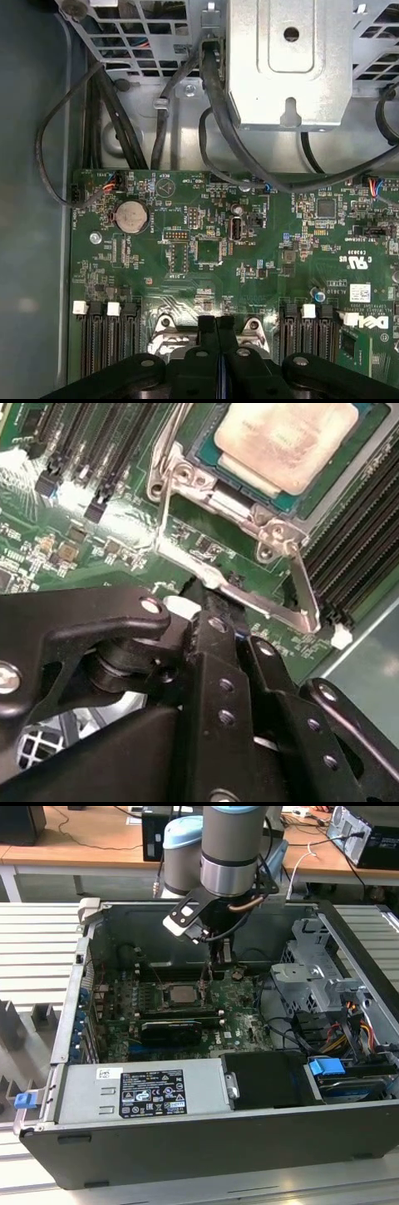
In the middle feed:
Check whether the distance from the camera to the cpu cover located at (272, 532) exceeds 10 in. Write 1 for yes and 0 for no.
0
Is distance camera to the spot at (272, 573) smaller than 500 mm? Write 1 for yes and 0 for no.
1
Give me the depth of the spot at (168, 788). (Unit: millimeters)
67 mm
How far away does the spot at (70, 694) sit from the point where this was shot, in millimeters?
100 mm
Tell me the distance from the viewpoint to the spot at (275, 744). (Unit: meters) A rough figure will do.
0.09 m
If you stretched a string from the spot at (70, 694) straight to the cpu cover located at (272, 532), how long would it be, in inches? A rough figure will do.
5 in
